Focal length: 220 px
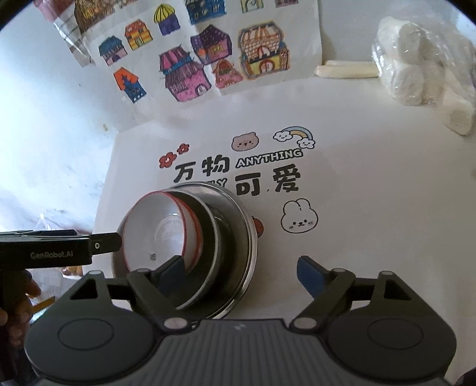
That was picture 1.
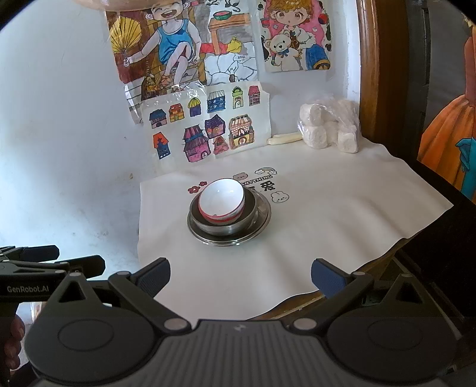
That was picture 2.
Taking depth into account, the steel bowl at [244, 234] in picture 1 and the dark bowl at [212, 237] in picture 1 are 0.036 meters apart.
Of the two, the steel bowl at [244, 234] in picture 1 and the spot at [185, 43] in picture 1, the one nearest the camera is the steel bowl at [244, 234] in picture 1.
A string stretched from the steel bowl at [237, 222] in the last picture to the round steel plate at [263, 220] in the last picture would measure 0.052 meters.
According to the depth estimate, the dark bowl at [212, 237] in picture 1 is 0.183 meters from the camera.
